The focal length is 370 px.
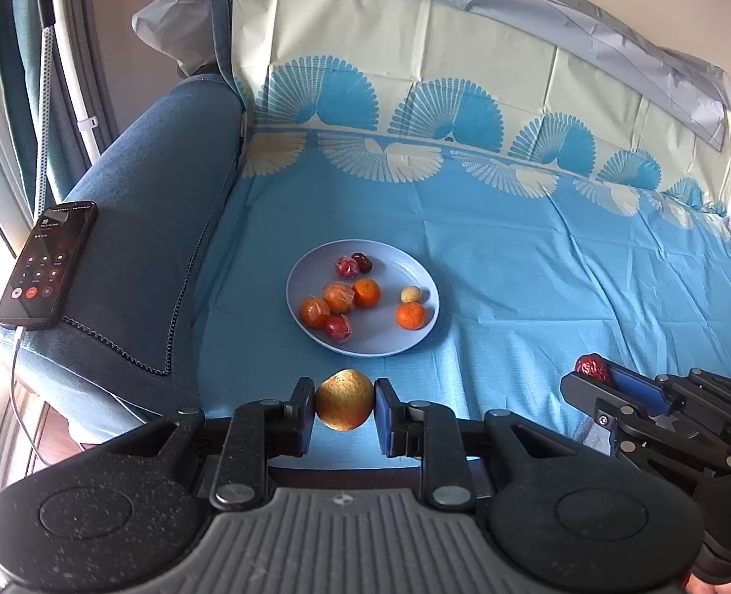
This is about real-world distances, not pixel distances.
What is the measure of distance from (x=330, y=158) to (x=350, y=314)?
389mm

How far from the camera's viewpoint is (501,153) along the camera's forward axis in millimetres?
777

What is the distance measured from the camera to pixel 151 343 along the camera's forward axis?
0.31m

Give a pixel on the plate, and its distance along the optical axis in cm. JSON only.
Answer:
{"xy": [307, 284], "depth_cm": 46.8}

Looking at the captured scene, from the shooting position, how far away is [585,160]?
784mm

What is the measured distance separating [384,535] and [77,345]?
0.30 meters

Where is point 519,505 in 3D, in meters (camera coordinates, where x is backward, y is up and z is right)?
(-0.055, -0.037, 0.028)

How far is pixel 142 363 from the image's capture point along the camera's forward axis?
11.30 inches

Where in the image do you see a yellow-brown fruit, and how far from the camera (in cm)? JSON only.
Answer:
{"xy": [344, 400], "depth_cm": 13.1}

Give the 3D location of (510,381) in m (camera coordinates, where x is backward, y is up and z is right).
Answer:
(-0.421, -0.103, 0.179)

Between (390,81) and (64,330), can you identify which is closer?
(64,330)

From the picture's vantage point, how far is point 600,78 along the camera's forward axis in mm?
643

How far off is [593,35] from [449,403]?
0.87m

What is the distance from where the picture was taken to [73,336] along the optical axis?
0.759 ft

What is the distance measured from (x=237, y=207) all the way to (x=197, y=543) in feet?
1.93

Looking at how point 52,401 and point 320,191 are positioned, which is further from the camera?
point 320,191

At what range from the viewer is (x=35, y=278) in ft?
0.76

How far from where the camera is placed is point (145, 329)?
1.012ft

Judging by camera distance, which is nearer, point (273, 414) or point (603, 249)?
point (273, 414)
